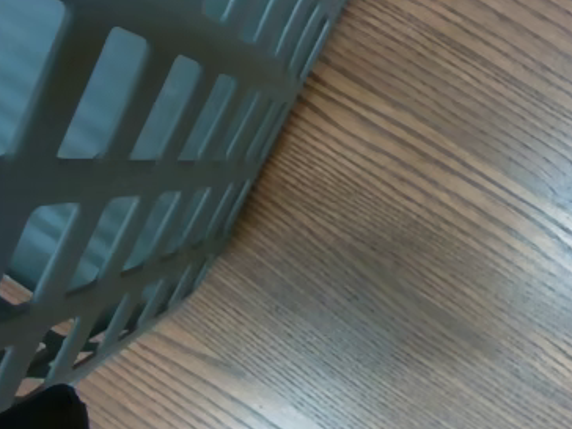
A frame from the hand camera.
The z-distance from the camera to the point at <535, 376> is 0.23 metres.
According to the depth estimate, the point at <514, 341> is 0.23 metres from the camera.
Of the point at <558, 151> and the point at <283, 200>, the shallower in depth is the point at <558, 151>.
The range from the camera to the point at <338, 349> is 0.26 metres.
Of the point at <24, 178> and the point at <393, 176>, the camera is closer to the point at <24, 178>.
